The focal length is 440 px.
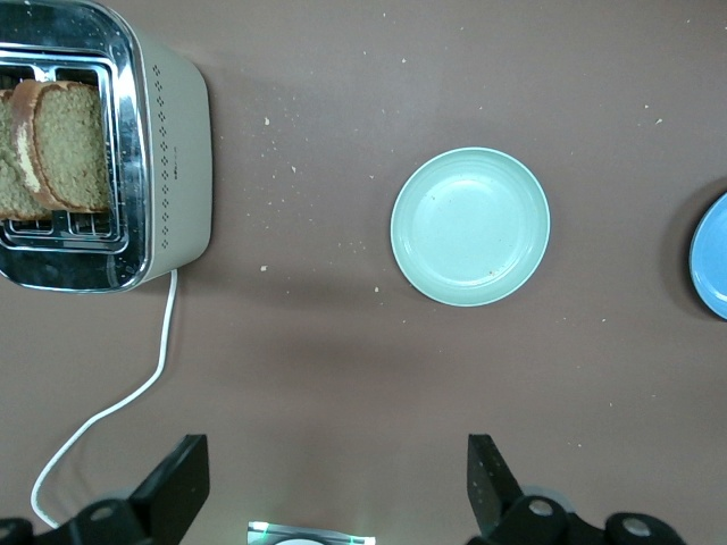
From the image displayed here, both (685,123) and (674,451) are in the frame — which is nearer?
(685,123)

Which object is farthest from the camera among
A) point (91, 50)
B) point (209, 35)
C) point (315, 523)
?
point (315, 523)

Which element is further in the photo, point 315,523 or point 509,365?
point 315,523

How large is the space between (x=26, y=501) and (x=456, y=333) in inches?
27.10

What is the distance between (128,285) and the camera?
406 mm

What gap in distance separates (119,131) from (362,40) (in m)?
0.299

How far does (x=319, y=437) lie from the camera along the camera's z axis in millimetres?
636

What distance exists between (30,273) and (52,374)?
291 mm

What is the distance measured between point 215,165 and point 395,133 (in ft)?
0.753

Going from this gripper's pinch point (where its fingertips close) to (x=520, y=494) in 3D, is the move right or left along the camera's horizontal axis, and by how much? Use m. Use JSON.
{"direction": "right", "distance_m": 0.052}

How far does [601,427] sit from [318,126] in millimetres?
574

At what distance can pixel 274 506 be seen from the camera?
0.662 meters

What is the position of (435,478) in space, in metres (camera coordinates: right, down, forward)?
(0.102, 0.299, 0.651)

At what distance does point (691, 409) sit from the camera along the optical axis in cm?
62.6

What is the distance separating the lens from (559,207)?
0.564 metres

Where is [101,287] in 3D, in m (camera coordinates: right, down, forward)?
(-0.244, 0.010, 0.402)

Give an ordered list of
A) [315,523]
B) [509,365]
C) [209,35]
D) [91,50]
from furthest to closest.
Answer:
[315,523] → [509,365] → [209,35] → [91,50]

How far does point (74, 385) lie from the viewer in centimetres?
61.8

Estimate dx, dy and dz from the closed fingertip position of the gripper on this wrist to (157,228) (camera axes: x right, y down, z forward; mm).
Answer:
(-186, -107, 245)

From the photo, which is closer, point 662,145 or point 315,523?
point 662,145

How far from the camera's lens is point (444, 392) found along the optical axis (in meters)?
0.620

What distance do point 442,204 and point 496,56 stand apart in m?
0.187

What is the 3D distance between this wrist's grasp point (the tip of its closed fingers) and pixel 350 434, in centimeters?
49.9

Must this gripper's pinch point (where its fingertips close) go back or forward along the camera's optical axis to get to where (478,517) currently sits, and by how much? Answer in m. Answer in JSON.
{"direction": "back", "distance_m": 0.030}

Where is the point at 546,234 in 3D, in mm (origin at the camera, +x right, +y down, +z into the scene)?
(225, -54, 550)

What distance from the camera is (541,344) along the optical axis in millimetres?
605

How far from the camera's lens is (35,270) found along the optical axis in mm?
397
